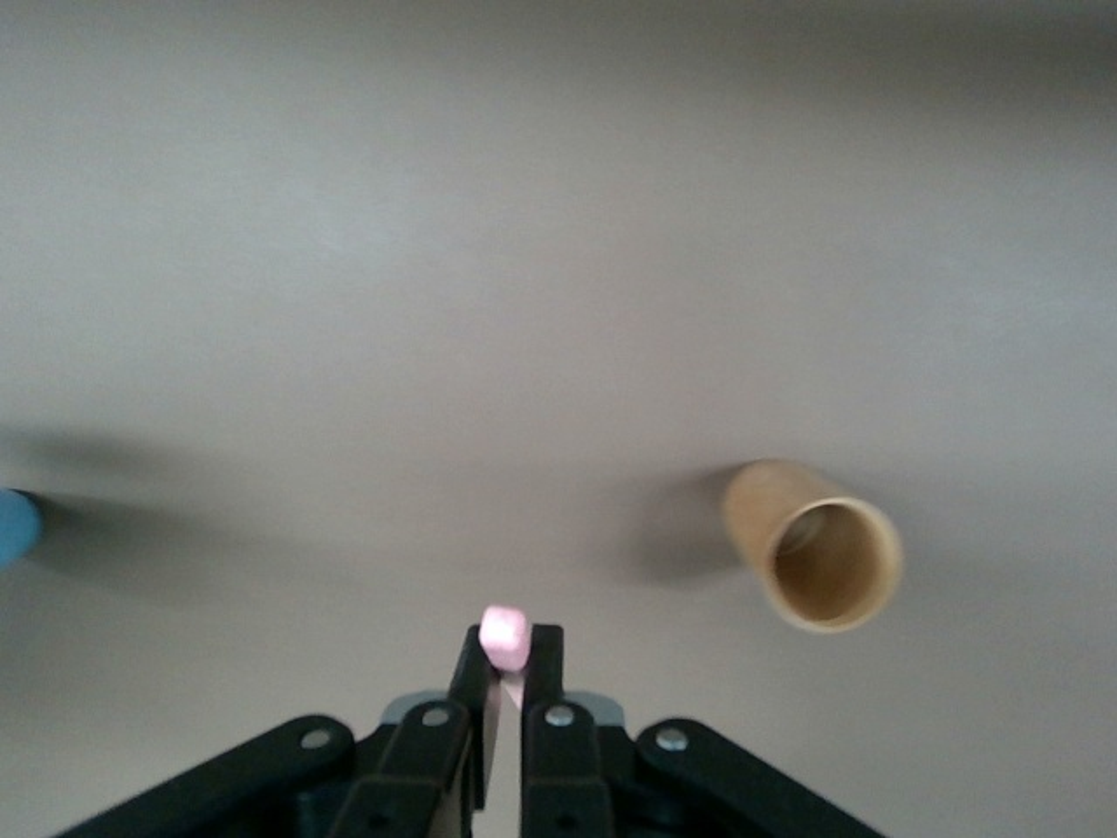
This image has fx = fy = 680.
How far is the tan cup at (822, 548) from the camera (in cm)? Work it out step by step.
Real span ≈ 12.9 cm
Edge pixels: (764, 462), (868, 617)
Span in the image = √((868 - 764)² + (617 - 462)²) = 187 px
Distance = focal length × real span / span in the image = 680 × 12.9 / 187 = 46.9 cm
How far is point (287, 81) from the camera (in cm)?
48.7
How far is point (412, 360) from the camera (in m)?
0.516
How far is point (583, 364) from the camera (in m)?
0.511
